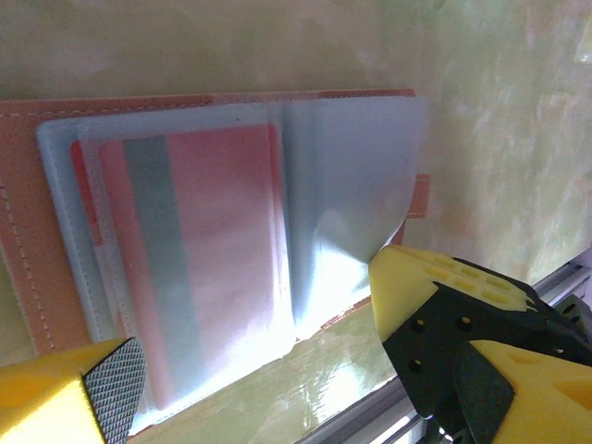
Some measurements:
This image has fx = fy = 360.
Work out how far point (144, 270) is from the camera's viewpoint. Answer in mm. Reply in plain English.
In camera coordinates, point (144, 270) has a depth of 104 mm.

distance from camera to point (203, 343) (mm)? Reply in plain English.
The range from the camera to point (203, 343) is 121 mm.

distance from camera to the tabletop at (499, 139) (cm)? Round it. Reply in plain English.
From where the picture was taken, the tabletop at (499, 139) is about 24 cm away.

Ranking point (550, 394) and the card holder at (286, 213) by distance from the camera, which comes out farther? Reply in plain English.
Of point (550, 394) and the card holder at (286, 213), the more distant from the viewpoint is the card holder at (286, 213).

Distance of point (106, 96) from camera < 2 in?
no

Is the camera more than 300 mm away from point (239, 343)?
no

